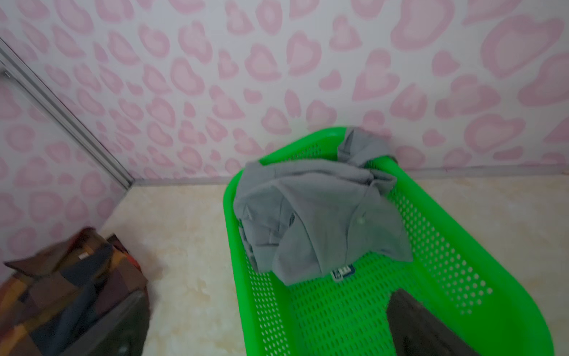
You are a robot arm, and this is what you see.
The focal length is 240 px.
(1) Can you tell how far point (x=272, y=144) is from the camera (cm)?
Solution: From the viewpoint of this photo, point (x=272, y=144) is 52.5 centimeters away.
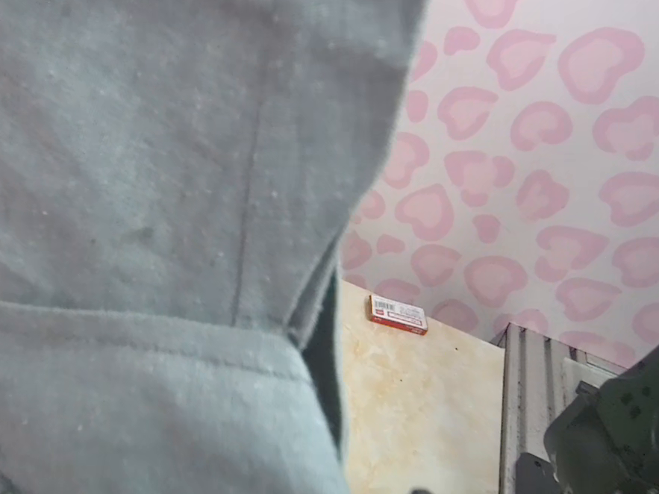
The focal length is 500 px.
(2) Can you tell how far point (x=501, y=349) is from the camera (cm)?
Solution: From the viewpoint of this photo, point (x=501, y=349) is 69.8 centimeters away.
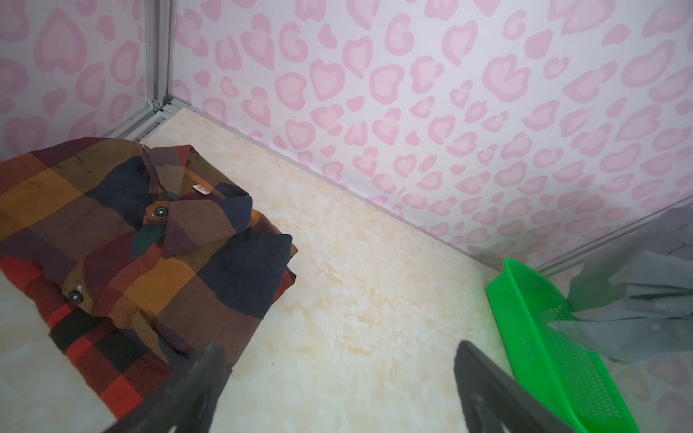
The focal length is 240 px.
(3) Can you tell how far point (x=464, y=121) is from the camera (cm)?
Solution: From the viewpoint of this photo, point (x=464, y=121) is 52.9 centimeters away.
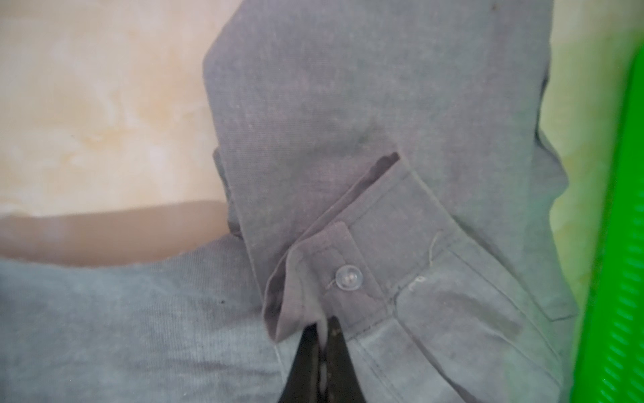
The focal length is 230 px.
(4) Can you tell how far point (x=172, y=327) is from the camera (cm)?
Solution: From the viewpoint of this photo, point (x=172, y=327) is 9.3 centimeters away.
